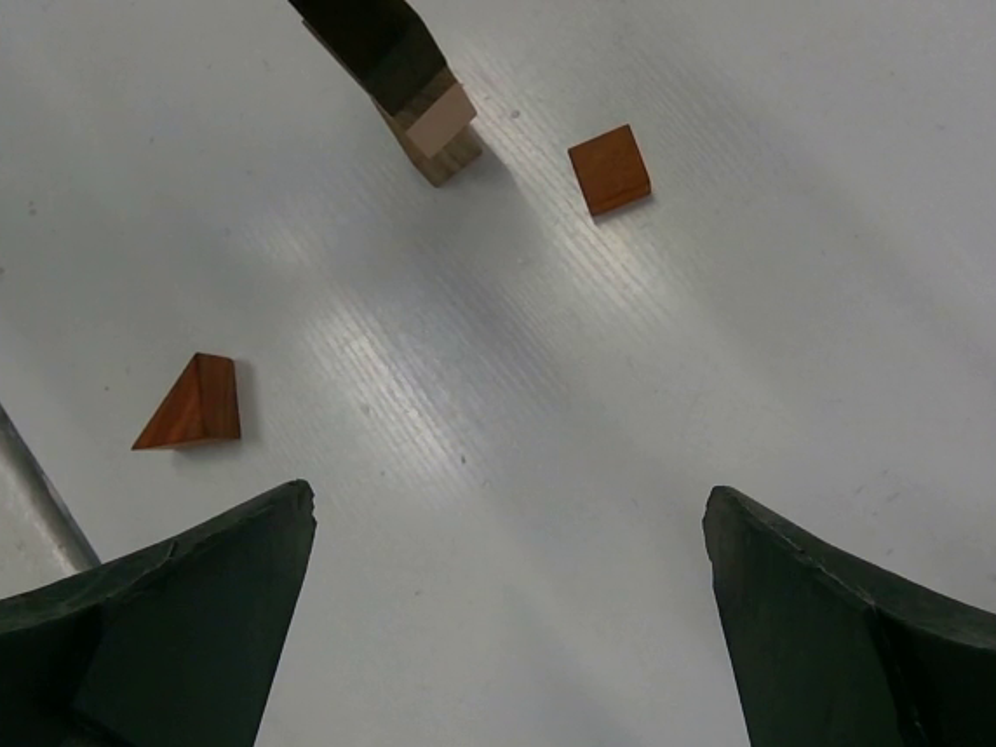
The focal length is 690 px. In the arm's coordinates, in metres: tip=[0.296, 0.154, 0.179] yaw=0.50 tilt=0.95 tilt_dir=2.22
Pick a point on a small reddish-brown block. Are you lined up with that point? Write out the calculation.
Small reddish-brown block: pixel (608, 161)
Where the gripper would land if lowered straight down: (597, 474)
Offset right in the image ~ 0.007 m
Offset up in the image ~ 0.141 m
Image right, in the arm's axes = (cos(yaw), sin(yaw)) = (cos(0.50), sin(0.50)) = (0.878, 0.479)
Image up, in the arm's axes = (-sin(yaw), cos(yaw)) = (-0.479, 0.878)
Move = offset right * image right + offset up * image up = 0.007 * (0.878, 0.479) + 0.141 * (-0.479, 0.878) = (-0.061, 0.127) m
Target = tip + move = (0.296, 0.154) + (-0.061, 0.127) = (0.235, 0.281) m
Length of the move = sqrt((-0.061)**2 + 0.127**2) = 0.141 m
Lined up (within 0.02 m)? 0.141 >= 0.02, so no
